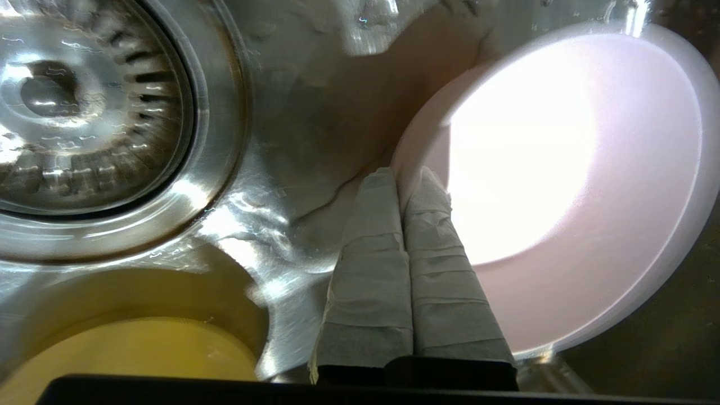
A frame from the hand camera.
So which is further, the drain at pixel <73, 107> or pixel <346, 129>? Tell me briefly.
Pixel <346, 129> is further away.
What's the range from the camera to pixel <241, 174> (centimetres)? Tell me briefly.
Roughly 15.1 centimetres.
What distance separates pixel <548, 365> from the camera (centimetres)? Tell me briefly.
About 28.2 centimetres.
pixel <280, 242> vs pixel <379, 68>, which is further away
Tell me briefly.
The more distant is pixel <280, 242>.
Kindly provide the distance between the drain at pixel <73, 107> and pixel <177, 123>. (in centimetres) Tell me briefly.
I get 3.1 centimetres.
